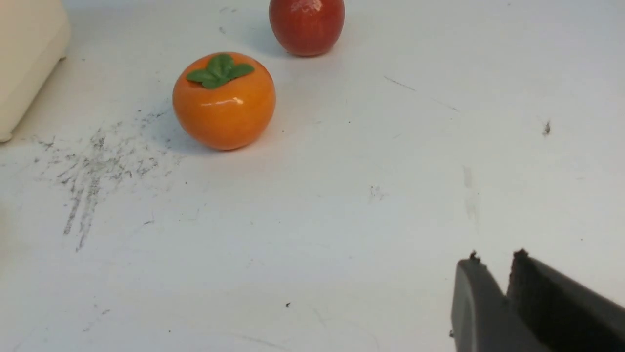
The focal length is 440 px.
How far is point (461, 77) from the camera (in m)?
0.42
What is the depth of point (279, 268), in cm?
27.9
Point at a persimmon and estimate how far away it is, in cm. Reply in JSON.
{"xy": [224, 89], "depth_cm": 33.6}
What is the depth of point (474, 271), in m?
0.10
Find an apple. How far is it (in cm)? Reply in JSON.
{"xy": [306, 21], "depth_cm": 43.6}
